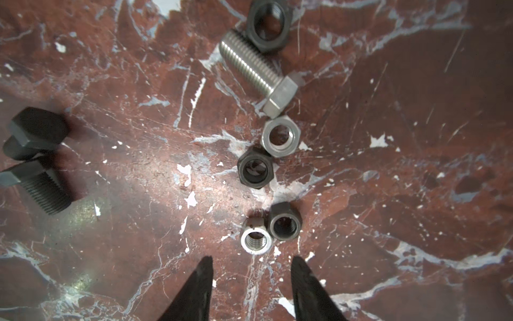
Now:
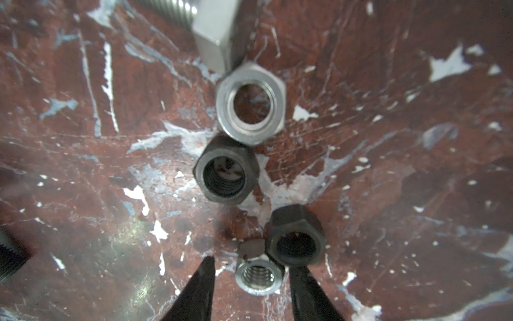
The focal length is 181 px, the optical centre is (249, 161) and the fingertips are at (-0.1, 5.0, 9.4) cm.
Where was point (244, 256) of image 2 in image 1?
[250, 225]
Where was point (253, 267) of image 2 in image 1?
[255, 233]
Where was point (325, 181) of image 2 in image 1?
[308, 188]
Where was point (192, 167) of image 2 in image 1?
[235, 161]
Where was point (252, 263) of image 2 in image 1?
[254, 230]
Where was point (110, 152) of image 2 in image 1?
[178, 138]
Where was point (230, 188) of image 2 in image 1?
[253, 179]
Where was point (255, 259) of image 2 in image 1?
[257, 228]
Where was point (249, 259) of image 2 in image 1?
[254, 227]
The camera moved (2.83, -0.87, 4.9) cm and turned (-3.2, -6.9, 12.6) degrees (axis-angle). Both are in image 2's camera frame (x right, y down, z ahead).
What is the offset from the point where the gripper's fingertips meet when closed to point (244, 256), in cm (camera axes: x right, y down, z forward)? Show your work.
Match in image 1: (250, 225)
Lens distortion: small
Corrected for the turn = (250, 225) rotated by (3.2, 6.9, -12.6) degrees = (284, 210)
Parallax in y = 210 - 256 = -46 px
Pixels from centre = 210 - 161 = 49 px
Depth = (focal length * move down - pixels from centre * move ahead) / parallax = (181 * (-0.87) - 49 * 4.9) / (-46) = (-157.47 - 240.1) / (-46) = -397.57 / (-46) = 8.6 cm
Right of the camera ~ -0.3 cm
Down from the camera ~ 4.2 cm
Offset = (right, down, depth) - fingertips = (-0.3, 4.2, 8.6) - (-0.1, 5.0, 9.4) = (-0.2, -0.8, -0.8) cm
If I closed now, would that point be between the fingertips? maybe
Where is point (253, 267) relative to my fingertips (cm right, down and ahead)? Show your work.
Match in image 1: (255, 233)
Lens distortion: small
Corrected for the turn = (255, 233) rotated by (3.2, 6.9, -12.6) degrees = (291, 217)
Parallax in y = 217 - 267 = -50 px
Pixels from centre = 217 - 161 = 56 px
Depth = (focal length * move down - pixels from centre * move ahead) / parallax = (181 * (-0.87) - 56 * 4.9) / (-50) = (-157.47 - 274.4) / (-50) = -431.87 / (-50) = 8.6 cm
Right of the camera ~ 0.2 cm
Down from the camera ~ 4.7 cm
Offset = (right, down, depth) - fingertips = (0.2, 4.7, 8.6) - (-0.1, 5.0, 9.4) = (0.3, -0.3, -0.8) cm
If I closed now, would that point be between the fingertips? yes
